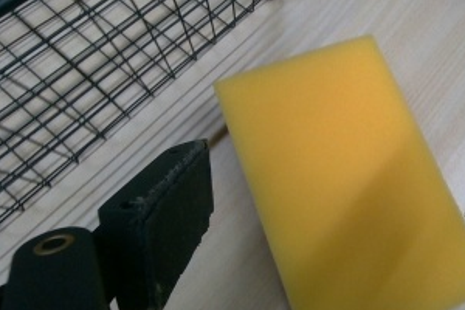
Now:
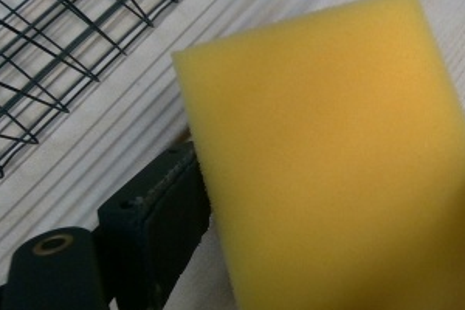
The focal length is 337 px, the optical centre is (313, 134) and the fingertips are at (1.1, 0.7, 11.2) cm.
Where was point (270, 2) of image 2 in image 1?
[282, 47]
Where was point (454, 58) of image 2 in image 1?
[415, 93]
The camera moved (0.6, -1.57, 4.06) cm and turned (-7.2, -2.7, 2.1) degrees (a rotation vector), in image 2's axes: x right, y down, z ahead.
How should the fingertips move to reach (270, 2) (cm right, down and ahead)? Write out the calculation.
In image 1: (282, 47)
Lens distortion: small
With the camera's turn undone = (282, 47) rotated by (7.2, 2.7, -2.1) degrees = (293, 1)
Parallax in x = 293 − 270 = 23 px
Pixels from centre = 293 − 313 = -20 px
Depth = (focal length × move right − pixels from centre × move ahead) / parallax = (337 × 0.6 − (-20) × 4.06) / 23 = (202.2 − (-81.2)) / 23 = 283.4 / 23 = 12.3 cm
Right of the camera = (x − centre x) × depth / focal length = (270 − 313) × 12.3 / 337 = -1.6 cm
Down from the camera = (y − centre y) × depth / focal length = (2 − 134) × 12.3 / 337 = -4.8 cm
Offset = (right, down, depth) − fingertips = (-1.6, -4.8, 12.3) − (1.1, 0.7, 11.2) = (-2.7, -5.5, 1.1) cm
Between the fingers? no
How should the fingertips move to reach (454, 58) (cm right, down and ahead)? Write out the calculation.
In image 1: (415, 93)
Lens distortion: small
With the camera's turn undone = (415, 93) rotated by (7.2, 2.7, -2.1) degrees = (433, 44)
Parallax in x = 433 − 454 = -21 px
Pixels from centre = 433 − 313 = 120 px
Depth = (focal length × move right − pixels from centre × move ahead) / parallax = (337 × 0.6 − 120 × 4.06) / (-21) = (202.2 − 487.2) / (-21) = -285 / (-21) = 13.6 cm
Right of the camera = (x − centre x) × depth / focal length = (454 − 313) × 13.6 / 337 = 5.7 cm
Down from the camera = (y − centre y) × depth / focal length = (58 − 134) × 13.6 / 337 = -3.1 cm
Offset = (right, down, depth) − fingertips = (5.7, -3.1, 13.6) − (1.1, 0.7, 11.2) = (4.6, -3.8, 2.4) cm
Between the fingers? no
